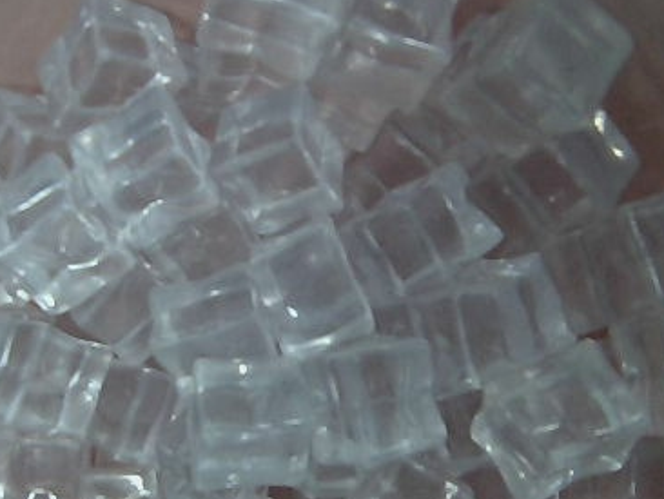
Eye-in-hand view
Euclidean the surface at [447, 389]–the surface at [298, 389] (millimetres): 31
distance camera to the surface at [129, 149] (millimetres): 174
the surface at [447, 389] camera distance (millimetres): 177
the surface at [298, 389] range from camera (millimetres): 174
